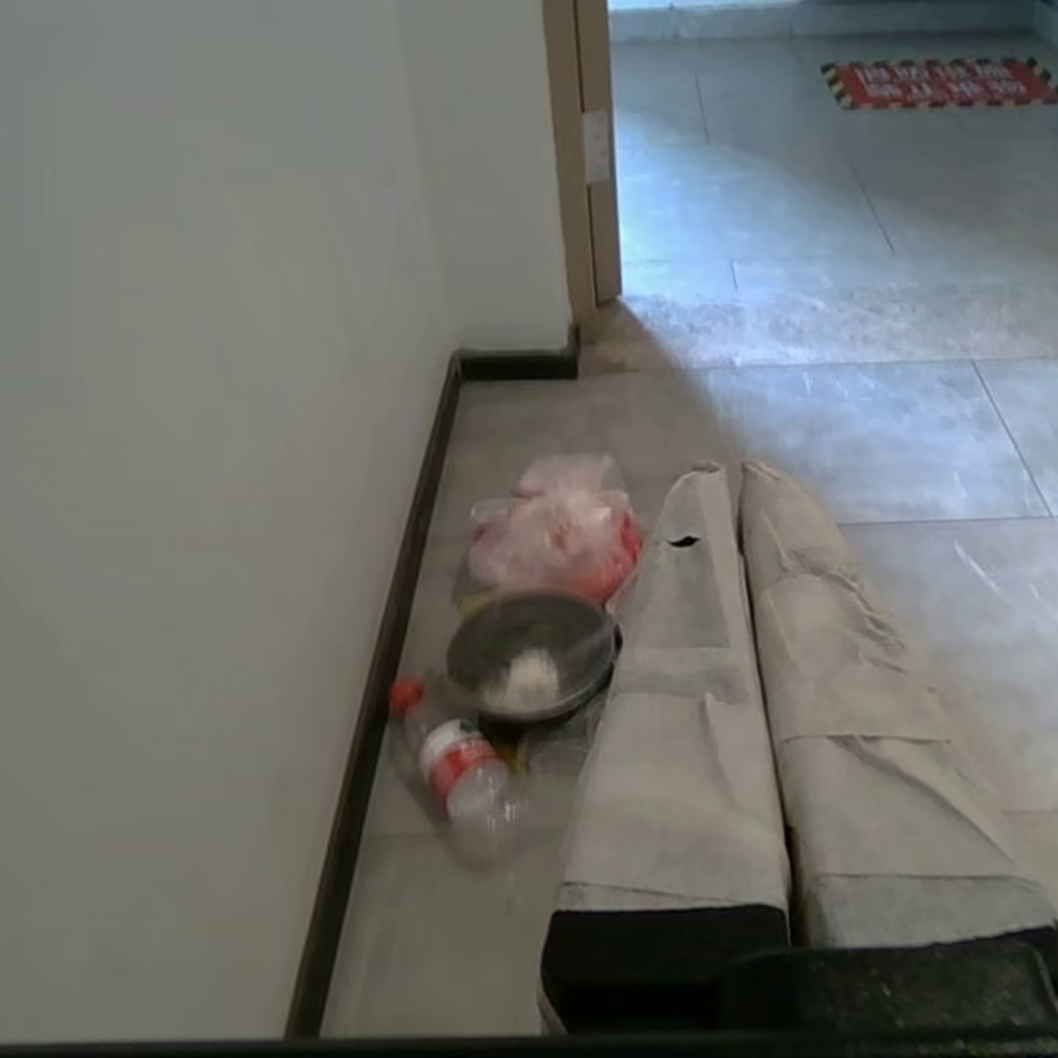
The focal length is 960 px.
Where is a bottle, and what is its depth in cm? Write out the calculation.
Pixel: (462, 766)
Edges: (426, 781), (492, 749)
Size in pixels = √((492 − 426)² + (781 − 749)²) = 73 px
Physical size ≈ 6.4 cm
Depth = focal length × physical size / size in pixels = 960 × 6.4 / 73 = 84.2 cm
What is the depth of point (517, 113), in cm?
121.4
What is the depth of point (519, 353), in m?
1.418
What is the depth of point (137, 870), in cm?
51.4
